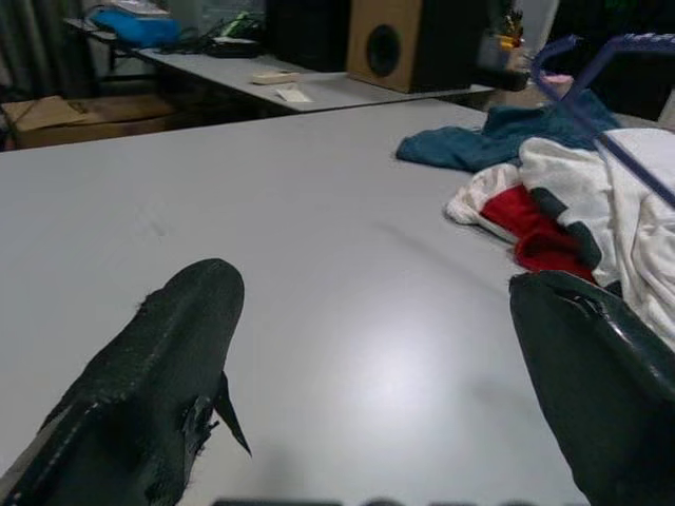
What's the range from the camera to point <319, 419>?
21 cm.

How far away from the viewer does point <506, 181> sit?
45 cm.

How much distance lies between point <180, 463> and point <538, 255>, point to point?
35 cm.

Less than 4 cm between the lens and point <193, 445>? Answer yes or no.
No.

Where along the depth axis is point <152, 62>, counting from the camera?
112 cm.

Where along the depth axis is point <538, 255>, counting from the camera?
36 cm.

